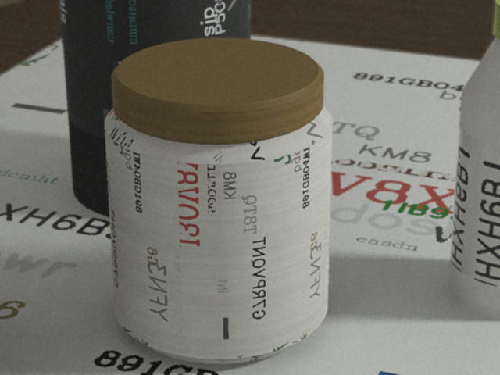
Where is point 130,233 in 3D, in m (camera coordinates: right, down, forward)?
(-0.044, 0.017, 0.468)

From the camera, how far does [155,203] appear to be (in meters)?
0.454

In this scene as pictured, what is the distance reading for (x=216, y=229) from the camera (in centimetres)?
45.1

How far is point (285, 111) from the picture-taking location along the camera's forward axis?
445mm

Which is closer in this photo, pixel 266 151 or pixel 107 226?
pixel 266 151

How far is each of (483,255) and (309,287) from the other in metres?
0.074

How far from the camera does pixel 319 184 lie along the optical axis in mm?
468

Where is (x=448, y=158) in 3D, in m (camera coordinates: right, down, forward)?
(0.103, -0.015, 0.659)

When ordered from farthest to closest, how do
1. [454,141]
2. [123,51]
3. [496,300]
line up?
[454,141]
[123,51]
[496,300]

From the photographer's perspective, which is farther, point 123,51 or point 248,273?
point 123,51

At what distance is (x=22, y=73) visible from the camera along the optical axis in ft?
2.570

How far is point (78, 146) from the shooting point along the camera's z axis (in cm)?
59.8

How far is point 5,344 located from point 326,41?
291.5 centimetres

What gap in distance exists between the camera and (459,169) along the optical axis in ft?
1.655

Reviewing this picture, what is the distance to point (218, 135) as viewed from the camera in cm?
44.0

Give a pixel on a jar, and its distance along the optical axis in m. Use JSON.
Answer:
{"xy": [219, 198], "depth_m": 0.446}

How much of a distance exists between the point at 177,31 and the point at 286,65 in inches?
3.74

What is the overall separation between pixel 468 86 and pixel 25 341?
199 millimetres
